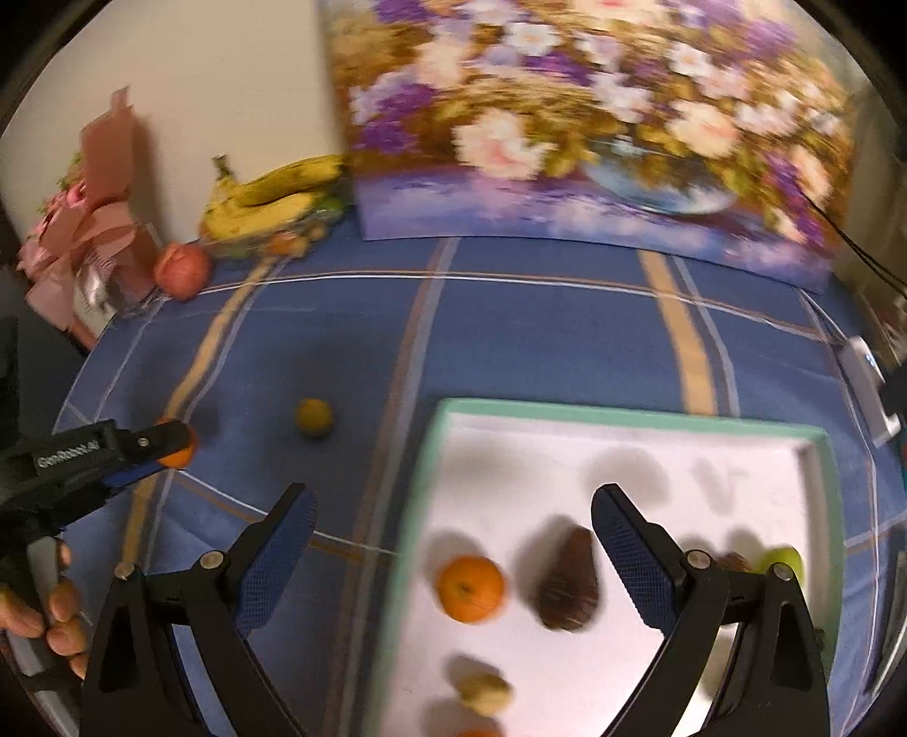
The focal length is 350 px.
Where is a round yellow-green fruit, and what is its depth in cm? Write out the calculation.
Location: (313, 413)
Opposite edges: (314, 398), (314, 438)
Span in the image = 438 - 398 = 40 px
True span ≈ 2.6 cm
Depth = focal length × true span / span in the image = 350 × 2.6 / 40 = 22.8 cm
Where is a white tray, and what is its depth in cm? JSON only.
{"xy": [505, 474], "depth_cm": 19.3}
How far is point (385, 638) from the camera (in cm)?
13.0
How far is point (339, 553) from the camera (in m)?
0.180
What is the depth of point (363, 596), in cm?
16.5
